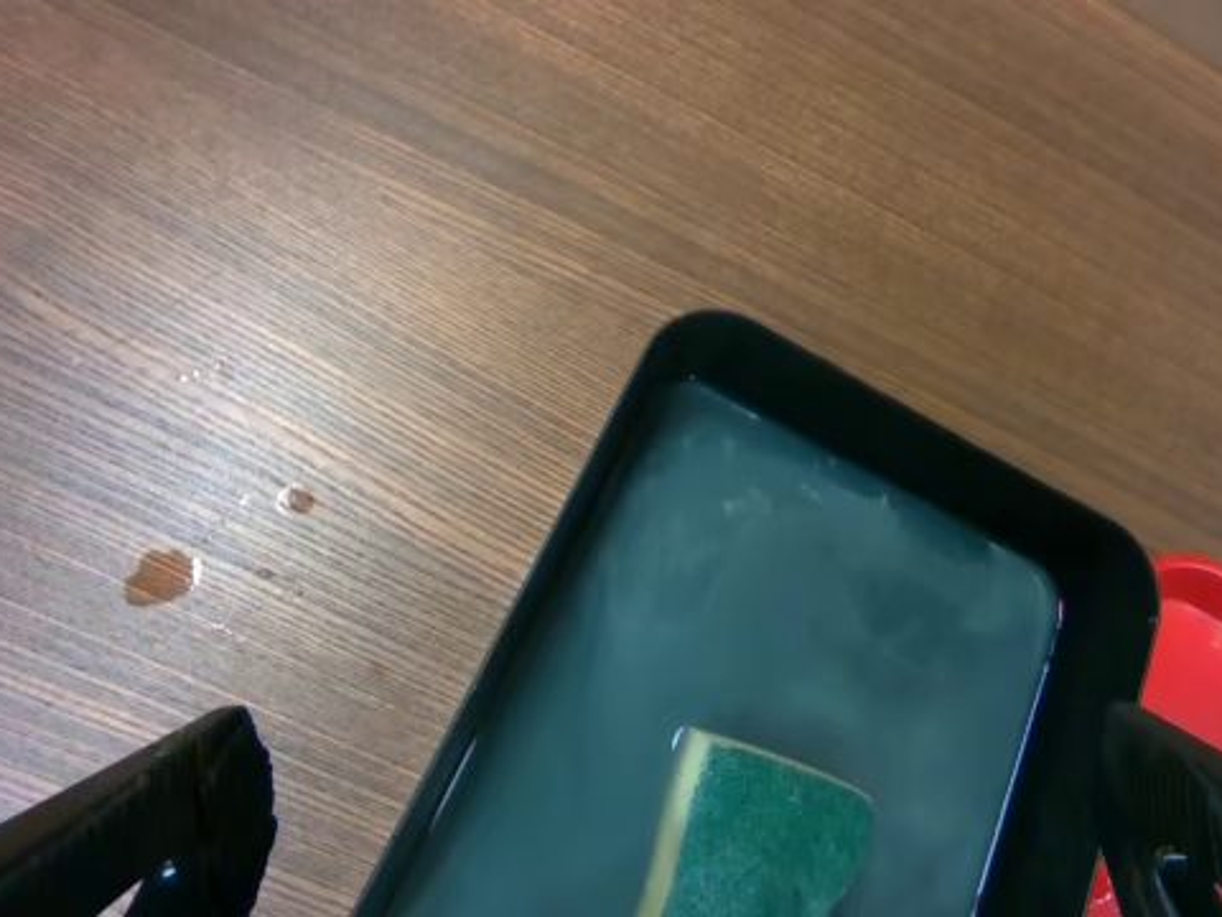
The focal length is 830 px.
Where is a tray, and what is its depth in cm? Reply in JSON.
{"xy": [859, 569], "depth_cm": 28.6}
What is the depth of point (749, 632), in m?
0.271
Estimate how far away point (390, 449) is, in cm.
26.1
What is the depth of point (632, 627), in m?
0.263
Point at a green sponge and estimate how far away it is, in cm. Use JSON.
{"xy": [767, 826], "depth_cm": 23.0}
